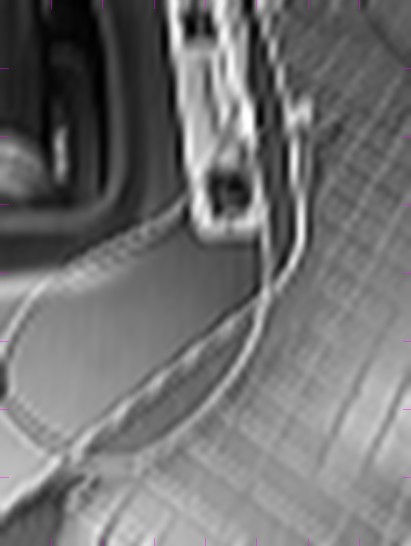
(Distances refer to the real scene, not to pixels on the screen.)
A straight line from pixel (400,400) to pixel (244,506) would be 0.218 m long.
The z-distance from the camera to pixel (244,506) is 0.693 m.
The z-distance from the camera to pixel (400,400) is 0.755 m.
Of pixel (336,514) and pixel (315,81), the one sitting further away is pixel (315,81).
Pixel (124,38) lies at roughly 0.483 m from the camera.
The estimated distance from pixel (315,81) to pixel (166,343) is 0.630 m.
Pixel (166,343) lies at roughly 0.411 m from the camera.
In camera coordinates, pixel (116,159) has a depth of 0.426 m.
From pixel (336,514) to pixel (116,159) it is 0.472 m.
